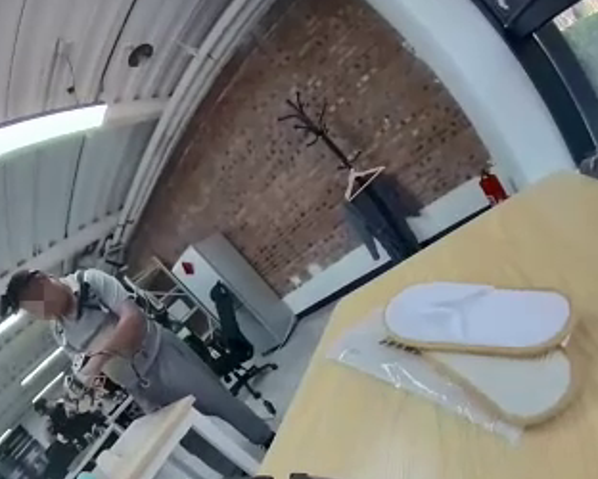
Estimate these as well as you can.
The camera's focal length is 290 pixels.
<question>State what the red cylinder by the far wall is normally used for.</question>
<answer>It is normally used for putting out small fires.</answer>
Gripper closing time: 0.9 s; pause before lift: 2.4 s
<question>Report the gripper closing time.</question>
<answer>0.9 s</answer>
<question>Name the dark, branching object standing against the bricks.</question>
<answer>A coat stand</answer>
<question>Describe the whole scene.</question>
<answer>The view is tilted and shows a workshop or office with a brick wall and a corrugated ceiling. A pale wooden table in the foreground holds a pair of white slippers with a clear plastic bag. On the left, a person in a grey top stands looking down at something in their hands, with a black office chair and a cabinet behind.</answer>
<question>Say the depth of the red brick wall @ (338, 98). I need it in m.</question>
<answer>2.56</answer>
